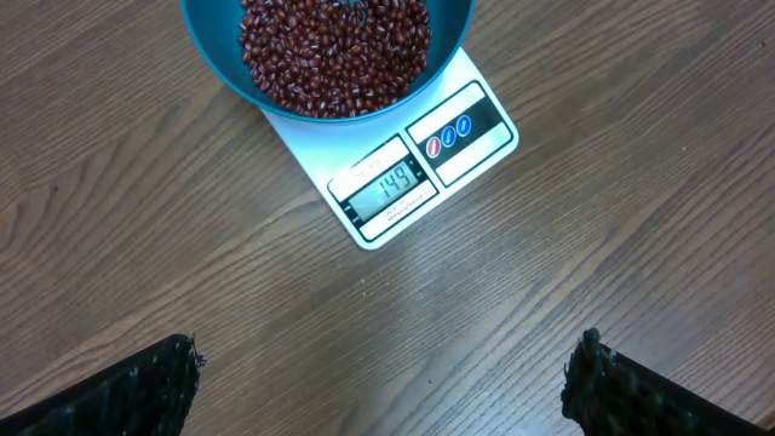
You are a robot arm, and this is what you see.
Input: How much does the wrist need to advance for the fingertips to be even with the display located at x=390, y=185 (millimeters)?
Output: About 213 millimeters, forward only.
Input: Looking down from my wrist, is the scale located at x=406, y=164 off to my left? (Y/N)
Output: N
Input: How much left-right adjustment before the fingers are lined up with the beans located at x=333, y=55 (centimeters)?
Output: Just about 3.7 centimeters to the left.
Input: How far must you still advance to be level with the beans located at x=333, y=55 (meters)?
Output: About 0.215 meters.
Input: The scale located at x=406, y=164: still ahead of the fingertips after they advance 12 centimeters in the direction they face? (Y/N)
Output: Y
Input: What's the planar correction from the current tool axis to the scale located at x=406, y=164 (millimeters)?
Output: The in-plane displacement from the gripper axis to the scale located at x=406, y=164 amounts to 13 millimeters to the right and 23 millimeters down.
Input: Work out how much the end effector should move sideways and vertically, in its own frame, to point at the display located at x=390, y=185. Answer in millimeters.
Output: Move 1 millimeter to the right and 38 millimeters down.
